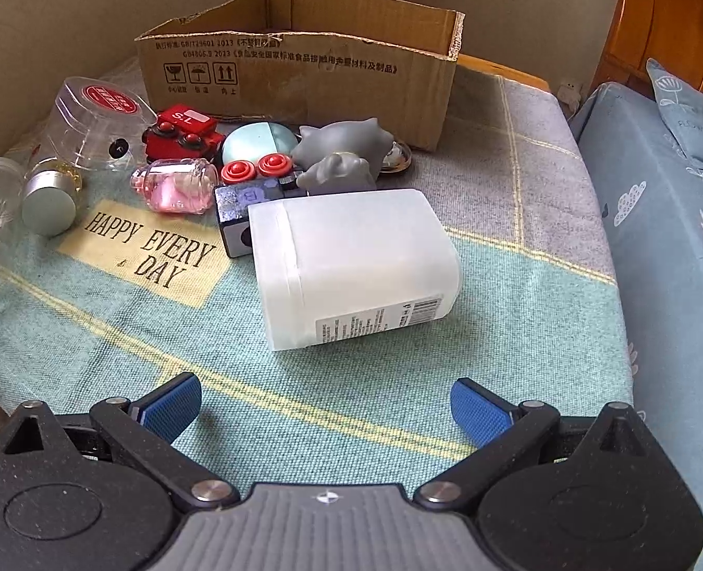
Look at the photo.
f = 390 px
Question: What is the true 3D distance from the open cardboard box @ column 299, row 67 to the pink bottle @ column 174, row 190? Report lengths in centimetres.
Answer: approx. 12.1 centimetres

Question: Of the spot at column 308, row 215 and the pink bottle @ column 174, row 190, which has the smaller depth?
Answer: the spot at column 308, row 215

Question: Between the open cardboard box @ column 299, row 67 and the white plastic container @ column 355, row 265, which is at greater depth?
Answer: the open cardboard box

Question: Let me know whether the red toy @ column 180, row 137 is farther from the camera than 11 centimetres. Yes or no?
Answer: yes

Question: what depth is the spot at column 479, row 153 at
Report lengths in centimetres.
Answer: approx. 28.1 centimetres

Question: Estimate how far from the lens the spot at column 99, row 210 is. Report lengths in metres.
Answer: approx. 0.217 metres

